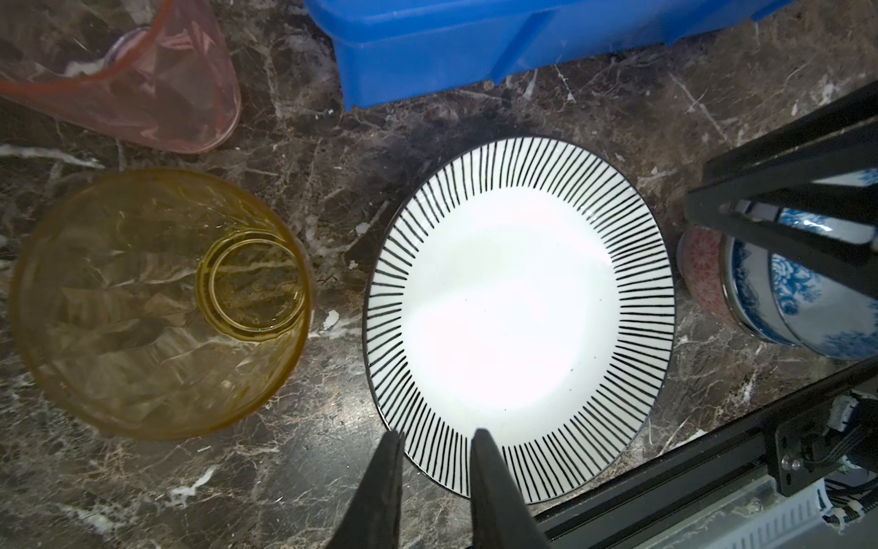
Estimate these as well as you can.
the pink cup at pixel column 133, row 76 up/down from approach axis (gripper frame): up 97mm
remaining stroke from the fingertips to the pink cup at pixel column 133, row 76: 55mm
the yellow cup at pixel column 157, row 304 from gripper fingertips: 176mm
